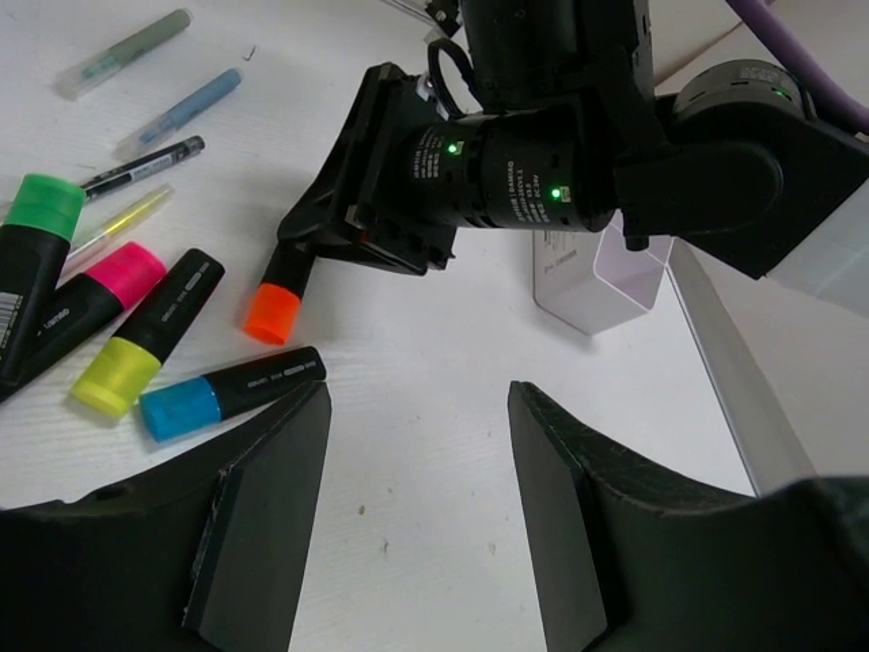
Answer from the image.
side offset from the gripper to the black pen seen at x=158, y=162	6.3 inches left
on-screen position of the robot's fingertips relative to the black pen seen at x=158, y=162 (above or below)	below
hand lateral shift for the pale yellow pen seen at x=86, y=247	7.0 inches left
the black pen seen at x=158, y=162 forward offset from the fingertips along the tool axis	7.7 inches
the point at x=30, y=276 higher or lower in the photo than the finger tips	higher
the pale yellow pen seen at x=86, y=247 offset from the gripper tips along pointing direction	5.0 inches
